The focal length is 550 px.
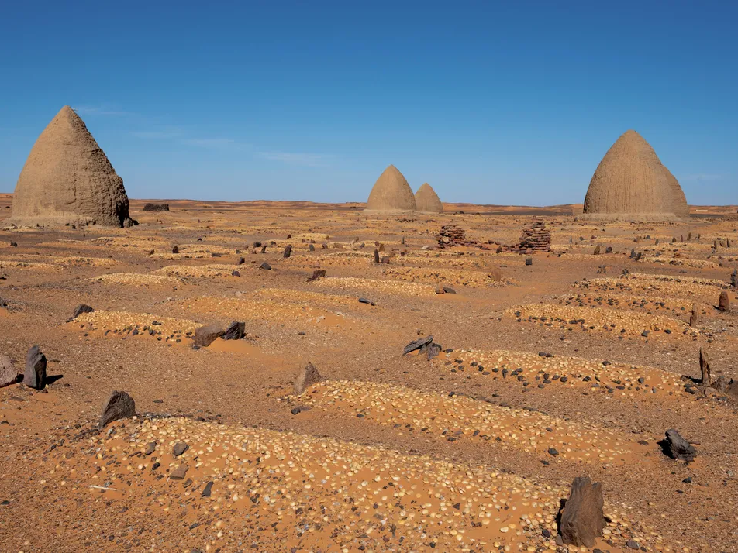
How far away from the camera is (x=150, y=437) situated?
5367mm

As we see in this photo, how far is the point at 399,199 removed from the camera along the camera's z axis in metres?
54.2

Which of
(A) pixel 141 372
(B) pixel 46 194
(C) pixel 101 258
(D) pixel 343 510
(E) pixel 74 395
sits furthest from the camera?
(B) pixel 46 194

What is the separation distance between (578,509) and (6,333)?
9.39 meters

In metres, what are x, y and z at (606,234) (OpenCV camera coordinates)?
(14.37, -2.55, 33.95)

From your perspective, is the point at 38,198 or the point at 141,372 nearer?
the point at 141,372

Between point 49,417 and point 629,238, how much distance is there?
30963mm

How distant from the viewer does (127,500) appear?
4.64 metres

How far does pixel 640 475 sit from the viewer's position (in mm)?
5402

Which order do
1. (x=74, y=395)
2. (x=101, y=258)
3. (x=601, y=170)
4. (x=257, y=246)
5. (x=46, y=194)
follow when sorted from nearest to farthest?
1. (x=74, y=395)
2. (x=101, y=258)
3. (x=257, y=246)
4. (x=46, y=194)
5. (x=601, y=170)

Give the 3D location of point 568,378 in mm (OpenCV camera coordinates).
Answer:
(2876, 1472, 8073)

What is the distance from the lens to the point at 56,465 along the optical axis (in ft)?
16.6

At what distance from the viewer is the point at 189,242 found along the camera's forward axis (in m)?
27.3

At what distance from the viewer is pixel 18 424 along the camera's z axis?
5866 millimetres

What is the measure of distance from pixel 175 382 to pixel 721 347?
907cm

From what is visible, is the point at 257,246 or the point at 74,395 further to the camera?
the point at 257,246

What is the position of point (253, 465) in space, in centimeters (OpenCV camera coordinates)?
(-105, 172, 500)

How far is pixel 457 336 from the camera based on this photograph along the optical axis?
10.9 metres

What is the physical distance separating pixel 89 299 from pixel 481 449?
1053 cm

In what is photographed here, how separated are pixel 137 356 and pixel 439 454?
17.8ft

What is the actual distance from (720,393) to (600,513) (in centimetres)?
423

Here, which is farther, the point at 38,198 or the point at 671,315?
the point at 38,198

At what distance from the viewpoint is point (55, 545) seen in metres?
4.09
